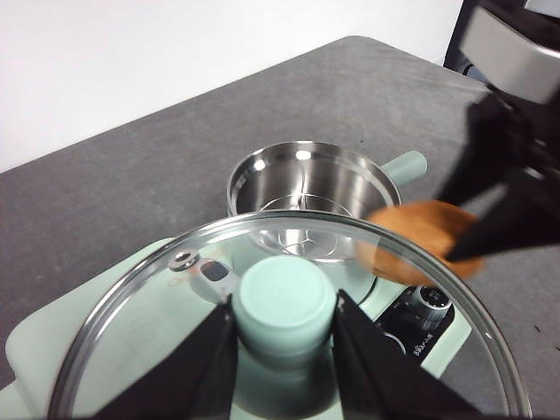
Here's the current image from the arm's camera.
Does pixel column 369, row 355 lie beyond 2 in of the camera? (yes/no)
yes
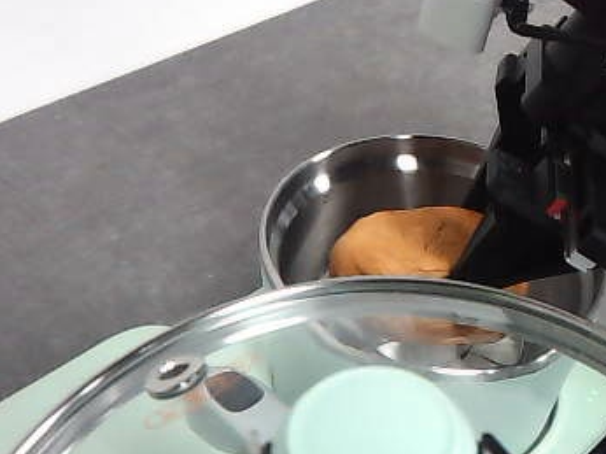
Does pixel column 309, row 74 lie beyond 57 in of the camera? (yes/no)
no
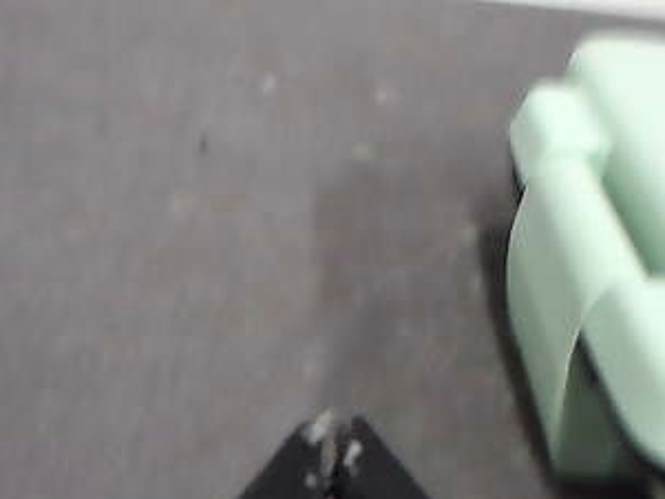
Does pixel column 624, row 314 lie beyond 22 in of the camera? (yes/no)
no
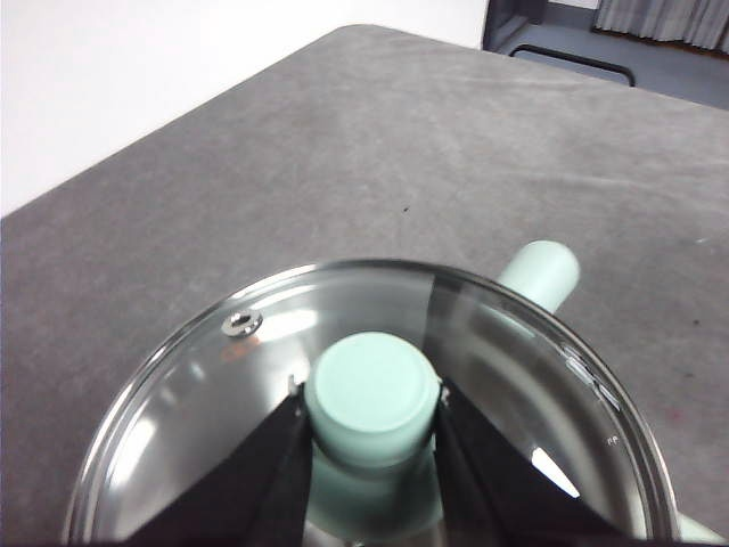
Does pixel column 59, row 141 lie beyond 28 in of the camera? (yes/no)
no
